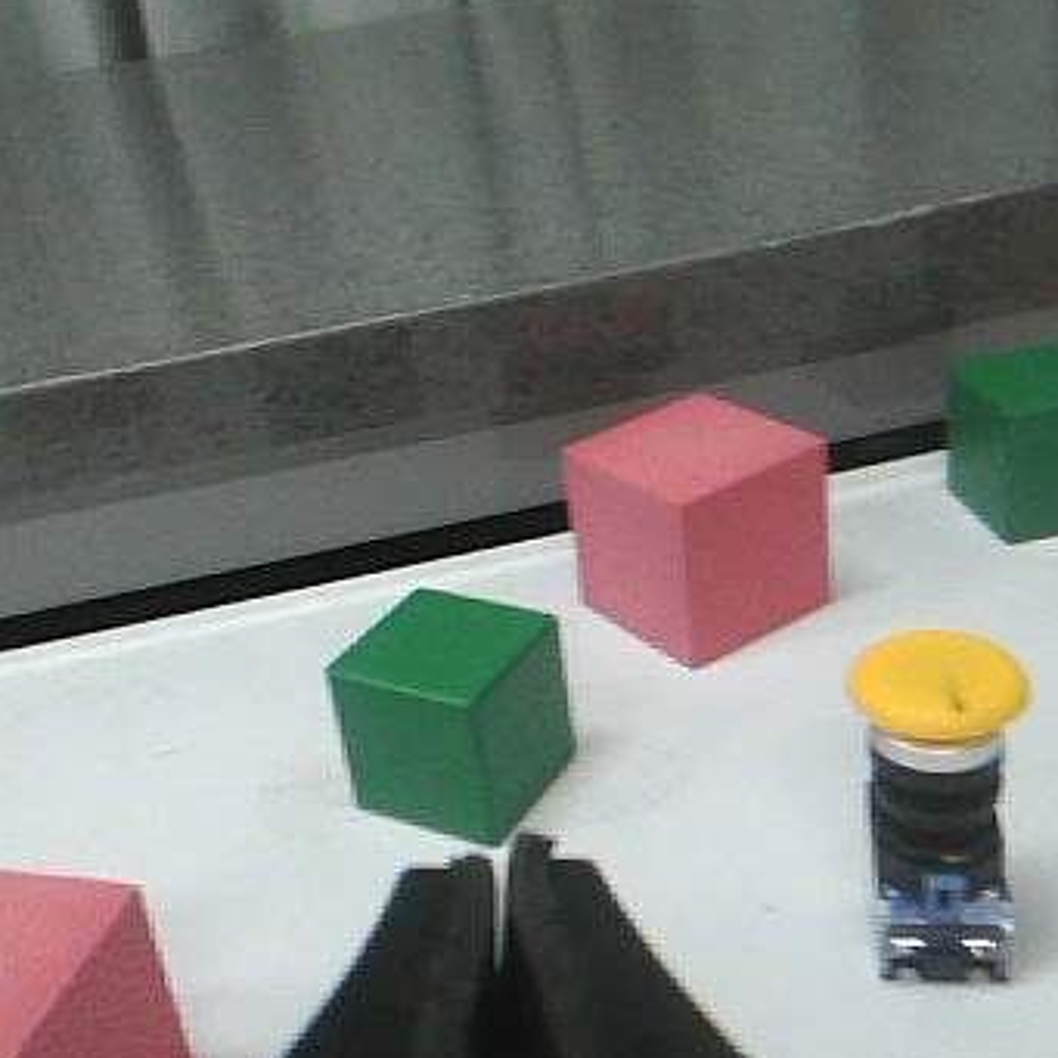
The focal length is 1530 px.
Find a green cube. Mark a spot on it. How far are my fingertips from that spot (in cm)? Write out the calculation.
Where the fingertips would meet: at (489, 1052), depth ≈ 11.6 cm
Green cube: at (448, 693), depth ≈ 39.8 cm
Forward = object depth − fingertip depth = 39.8 − 11.6 = 28.2 cm
Right of the fingertips ≈ -1.2 cm
Down from the fingertips ≈ -1.3 cm
Straight-line distance = √(forward² + right² + down²) = √(28.2² + (-1.2)² + (-1.3)²) = 28.3 cm
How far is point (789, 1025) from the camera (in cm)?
35.1
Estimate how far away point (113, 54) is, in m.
1.029
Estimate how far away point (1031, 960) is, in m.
0.358
